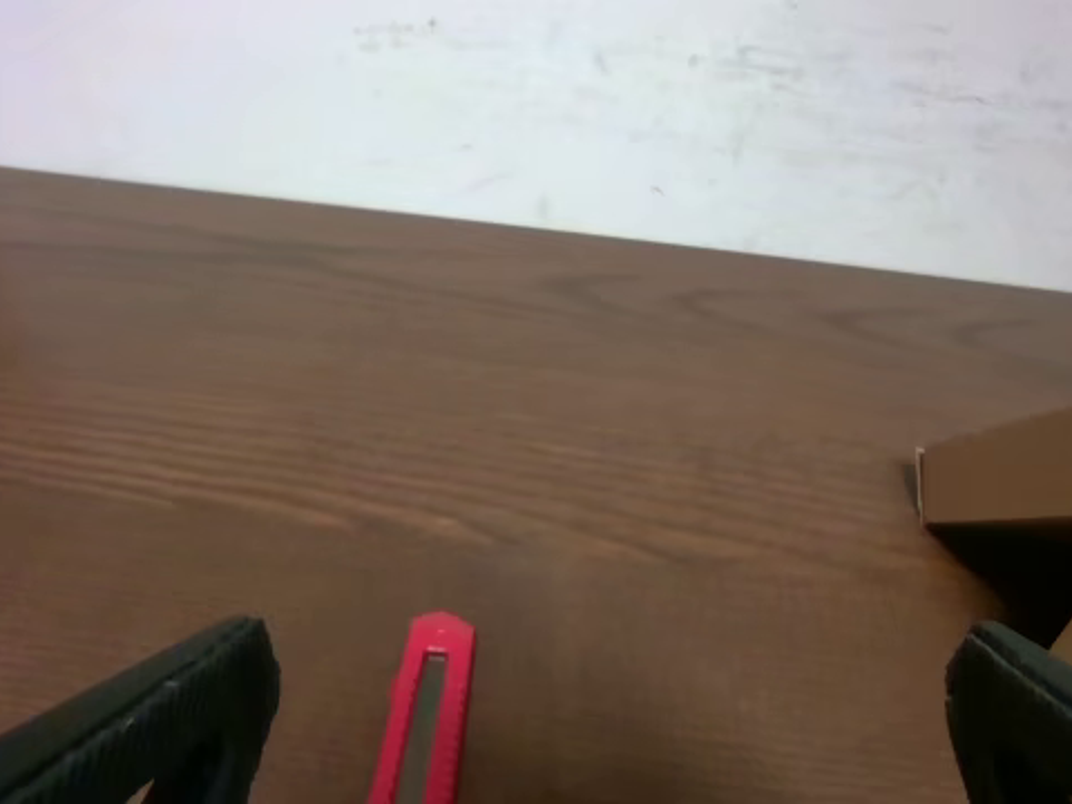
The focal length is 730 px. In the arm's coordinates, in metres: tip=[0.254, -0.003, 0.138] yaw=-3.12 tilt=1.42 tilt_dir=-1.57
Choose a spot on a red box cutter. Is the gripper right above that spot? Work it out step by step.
Red box cutter: pixel (418, 758)
Going straight down, the gripper lands: below the image
Offset right in the image ≈ -0.044 m
Offset up in the image ≈ 0.066 m
Image right, in the arm's axes = (cos(yaw), sin(yaw)) = (cos(-3.12), sin(-3.12)) = (-1.000, -0.022)
Image up, in the arm's axes = (-sin(yaw), cos(yaw)) = (0.022, -1.000)
Move = offset right × image right + offset up × image up = -0.044 × (-1.000, -0.022) + 0.066 × (0.022, -1.000) = (0.045, -0.065) m
Target = tip + move = (0.254, -0.003) + (0.045, -0.065) = (0.299, -0.068) m
Distance to move = √(0.045² + (-0.065)²) = 0.079 m
Lined up (within 0.02 m)? 0.079 ≥ 0.02, so no
